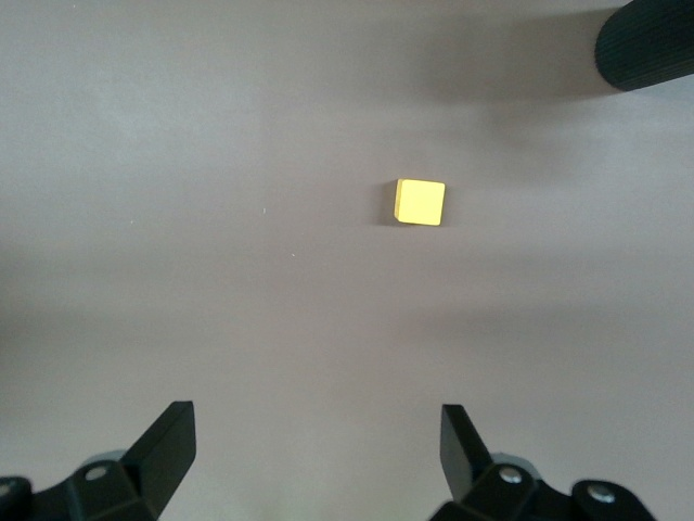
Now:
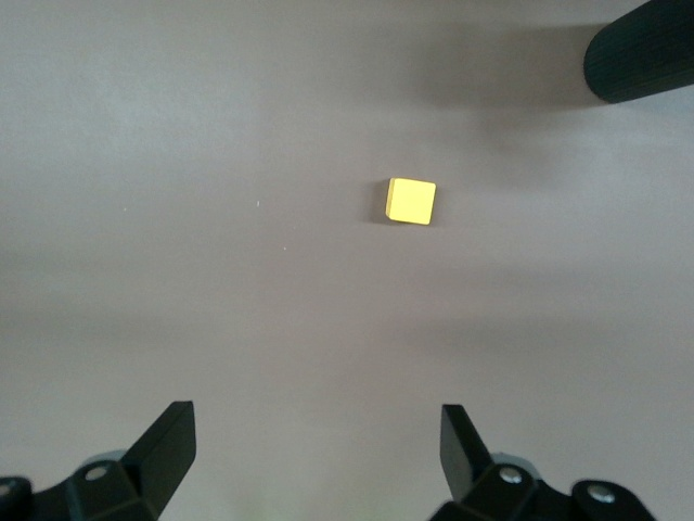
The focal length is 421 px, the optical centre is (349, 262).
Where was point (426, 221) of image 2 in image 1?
[436, 222]
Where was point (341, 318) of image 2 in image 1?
[353, 323]
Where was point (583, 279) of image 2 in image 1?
[602, 274]
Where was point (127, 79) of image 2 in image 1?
[127, 91]
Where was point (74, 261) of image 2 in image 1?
[83, 276]
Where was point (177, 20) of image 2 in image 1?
[174, 28]
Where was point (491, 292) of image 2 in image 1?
[506, 291]
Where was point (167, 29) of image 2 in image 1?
[165, 39]
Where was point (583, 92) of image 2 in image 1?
[596, 81]
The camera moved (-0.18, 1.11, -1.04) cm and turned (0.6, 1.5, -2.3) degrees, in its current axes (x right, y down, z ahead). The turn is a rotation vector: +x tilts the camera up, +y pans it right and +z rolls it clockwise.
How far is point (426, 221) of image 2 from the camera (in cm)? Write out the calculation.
In image 1: (436, 222)
Lens distortion: small
Corrected for the turn = (436, 222) rotated by (-0.6, -1.5, 2.3) degrees = (426, 230)
Disparity in y = 230 - 221 = 9 px, too small to triangulate
Estimated depth ≈ 51.0 cm
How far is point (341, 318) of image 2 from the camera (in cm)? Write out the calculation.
In image 1: (353, 323)
Lens distortion: small
Corrected for the turn = (353, 323) rotated by (-0.6, -1.5, 2.3) degrees = (339, 327)
Disparity in y = 327 - 318 = 9 px, too small to triangulate
Estimated depth ≈ 58.2 cm
